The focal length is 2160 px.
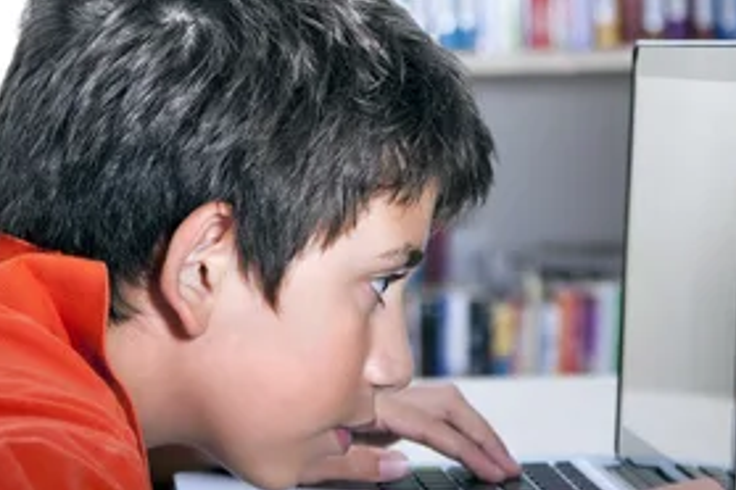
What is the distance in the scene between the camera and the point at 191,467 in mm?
1288

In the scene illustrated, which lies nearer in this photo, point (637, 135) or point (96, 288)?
point (96, 288)

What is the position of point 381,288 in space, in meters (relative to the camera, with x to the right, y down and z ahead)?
(0.01, 0.02, 1.14)

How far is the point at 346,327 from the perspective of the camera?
1.11m

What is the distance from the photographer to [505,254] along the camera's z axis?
2853 mm

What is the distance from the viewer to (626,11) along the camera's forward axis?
8.52 ft

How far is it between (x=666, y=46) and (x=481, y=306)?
1387 millimetres

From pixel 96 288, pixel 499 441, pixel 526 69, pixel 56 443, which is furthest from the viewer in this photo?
pixel 526 69

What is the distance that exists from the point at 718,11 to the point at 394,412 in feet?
4.58

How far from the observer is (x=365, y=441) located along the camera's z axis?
53.1 inches

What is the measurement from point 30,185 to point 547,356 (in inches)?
59.5

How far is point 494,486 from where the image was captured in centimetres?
124

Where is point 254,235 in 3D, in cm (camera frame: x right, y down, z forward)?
(-6, 0, 112)

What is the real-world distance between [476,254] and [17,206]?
5.62 feet

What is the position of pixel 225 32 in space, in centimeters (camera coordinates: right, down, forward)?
(-7, -11, 115)

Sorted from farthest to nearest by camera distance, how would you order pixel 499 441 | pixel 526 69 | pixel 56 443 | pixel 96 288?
pixel 526 69 > pixel 499 441 > pixel 96 288 > pixel 56 443

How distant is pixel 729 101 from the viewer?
1.15 m

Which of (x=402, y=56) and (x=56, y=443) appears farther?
(x=402, y=56)

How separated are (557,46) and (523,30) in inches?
1.8

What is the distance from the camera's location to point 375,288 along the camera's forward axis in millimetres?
1131

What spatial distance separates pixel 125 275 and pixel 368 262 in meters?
0.13

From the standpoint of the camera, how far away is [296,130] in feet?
3.71

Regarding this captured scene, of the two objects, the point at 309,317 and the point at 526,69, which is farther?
the point at 526,69
